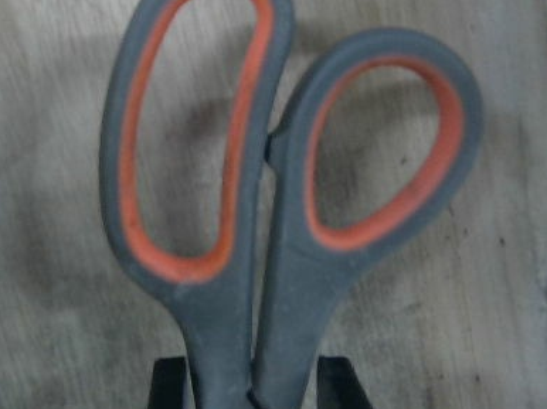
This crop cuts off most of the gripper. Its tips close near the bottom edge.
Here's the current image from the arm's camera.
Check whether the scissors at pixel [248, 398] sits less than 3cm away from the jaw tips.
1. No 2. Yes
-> 2
